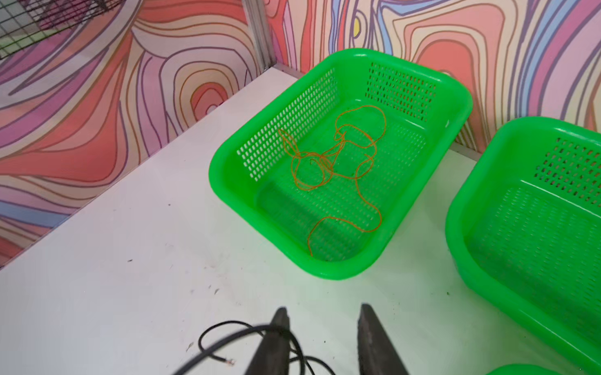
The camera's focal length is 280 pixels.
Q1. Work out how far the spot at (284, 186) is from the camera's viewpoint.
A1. Around 470 mm

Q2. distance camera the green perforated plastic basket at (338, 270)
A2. Around 291 mm

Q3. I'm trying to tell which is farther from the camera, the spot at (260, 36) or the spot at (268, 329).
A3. The spot at (260, 36)

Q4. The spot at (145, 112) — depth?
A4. Around 584 mm

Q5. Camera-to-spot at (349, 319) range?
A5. Around 353 mm

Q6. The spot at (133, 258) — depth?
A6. Around 450 mm

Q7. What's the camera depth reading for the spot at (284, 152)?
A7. Around 491 mm

